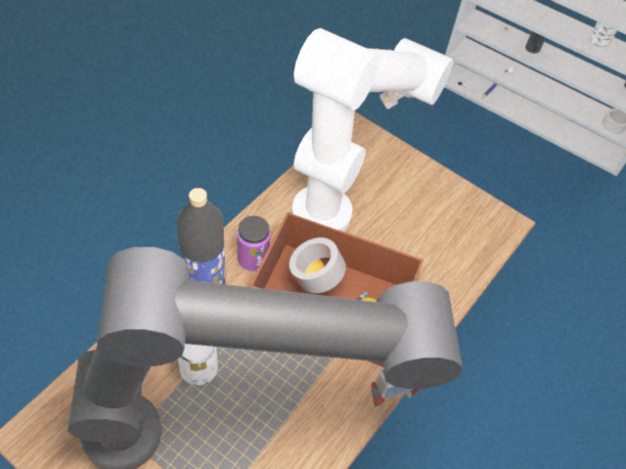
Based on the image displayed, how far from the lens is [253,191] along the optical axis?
2870mm

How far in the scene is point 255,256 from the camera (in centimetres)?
149.5

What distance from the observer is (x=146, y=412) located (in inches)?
51.67

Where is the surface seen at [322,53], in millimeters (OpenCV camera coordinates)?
(16, -306, 1202)

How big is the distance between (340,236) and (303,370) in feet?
0.939

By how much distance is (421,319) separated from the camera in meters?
0.988

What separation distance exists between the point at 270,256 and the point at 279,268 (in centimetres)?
9.8

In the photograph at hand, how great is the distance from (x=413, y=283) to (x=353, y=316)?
4.31 inches

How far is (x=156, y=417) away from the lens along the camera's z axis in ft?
4.294

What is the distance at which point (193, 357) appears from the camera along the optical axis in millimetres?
1303

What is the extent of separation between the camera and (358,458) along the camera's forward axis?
2.288m

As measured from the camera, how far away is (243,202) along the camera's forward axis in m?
2.832

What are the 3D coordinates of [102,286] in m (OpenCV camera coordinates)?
(-0.761, 0.189, 2.564)

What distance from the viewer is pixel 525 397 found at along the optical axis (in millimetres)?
2459

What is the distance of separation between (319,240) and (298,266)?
0.217 ft

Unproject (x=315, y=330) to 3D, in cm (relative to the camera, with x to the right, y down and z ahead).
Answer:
(0.3, 12.8, 94.8)

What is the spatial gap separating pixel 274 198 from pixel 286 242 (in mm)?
137

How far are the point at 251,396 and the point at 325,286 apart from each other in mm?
256
